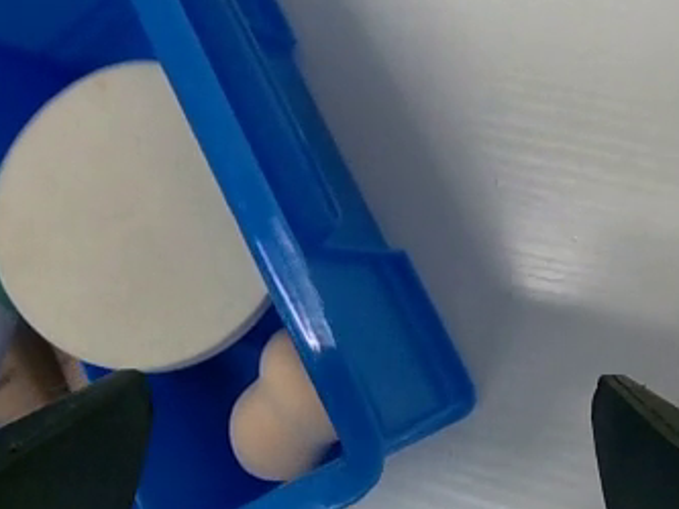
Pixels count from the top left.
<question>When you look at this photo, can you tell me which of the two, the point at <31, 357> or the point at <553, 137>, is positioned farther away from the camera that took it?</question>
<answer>the point at <31, 357></answer>
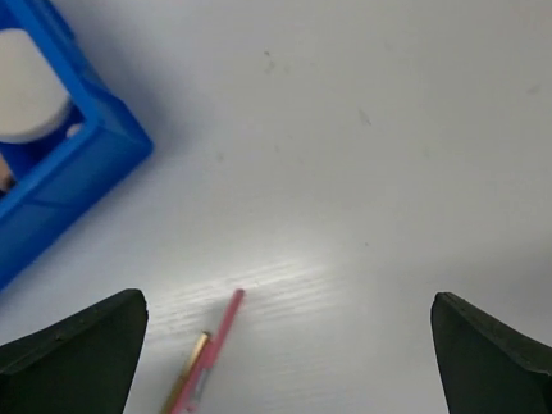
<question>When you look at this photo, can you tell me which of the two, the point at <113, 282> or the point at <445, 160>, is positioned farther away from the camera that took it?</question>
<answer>the point at <113, 282></answer>
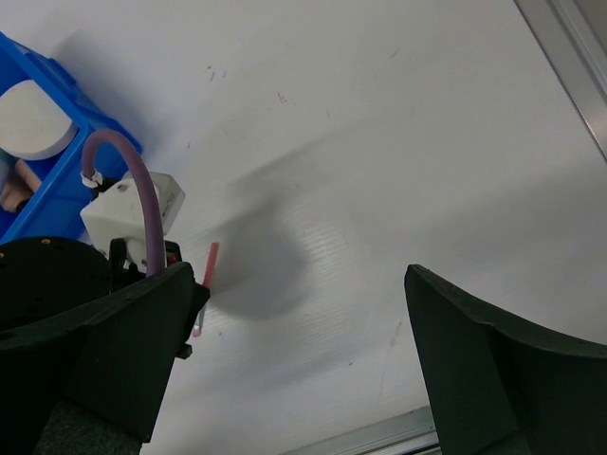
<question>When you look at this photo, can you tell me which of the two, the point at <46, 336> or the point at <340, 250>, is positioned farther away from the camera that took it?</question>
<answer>the point at <340, 250></answer>
